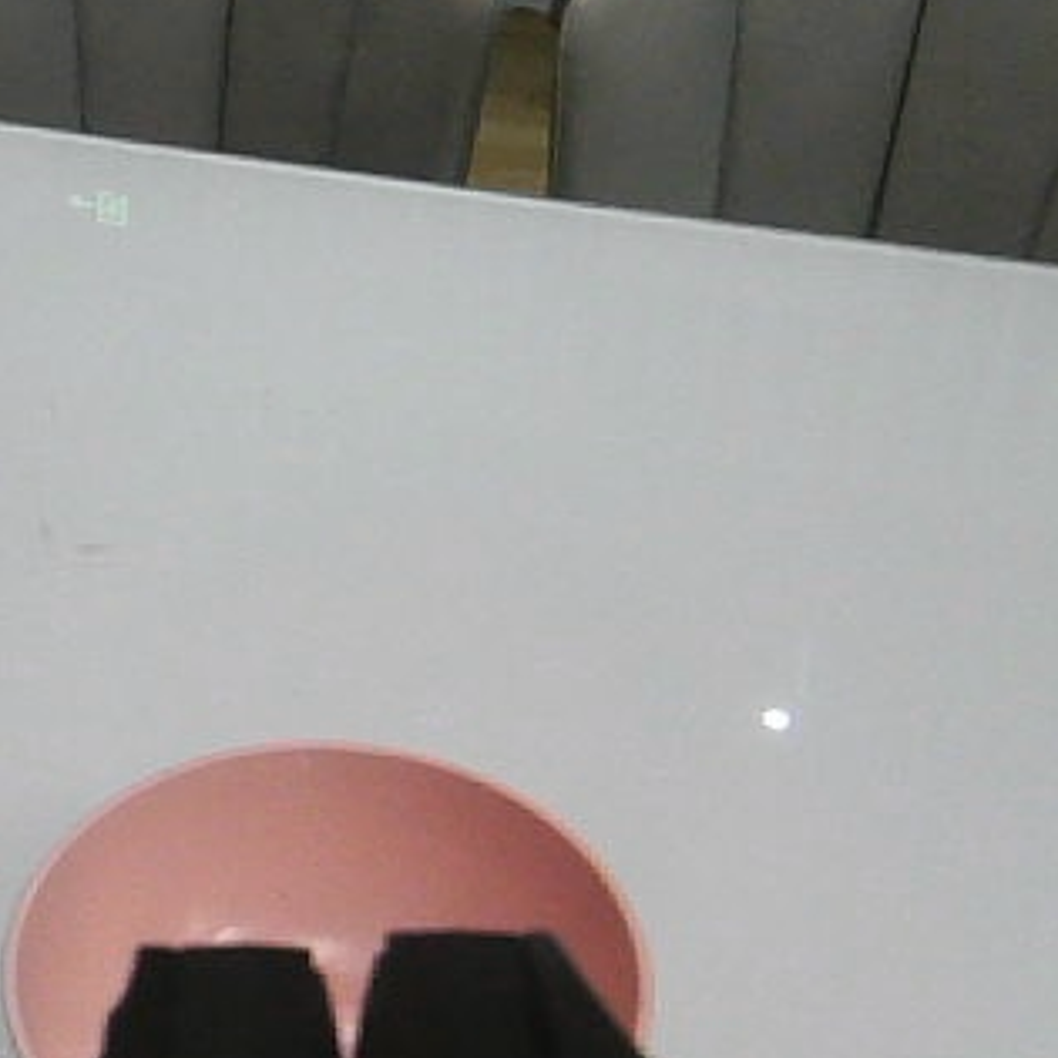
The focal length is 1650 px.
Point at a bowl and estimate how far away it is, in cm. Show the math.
Location: (307, 844)
Opposite edges: (9, 951), (602, 870)
Apparent size = √((602 − 9)² + (951 − 870)²) = 599 px
Real size ≈ 13.3 cm
Depth = focal length × real size ÷ apparent size = 1650 × 13.3 ÷ 599 = 36.6 cm
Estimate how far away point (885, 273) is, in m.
0.801
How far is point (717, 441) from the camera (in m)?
0.660
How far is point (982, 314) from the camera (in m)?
0.767
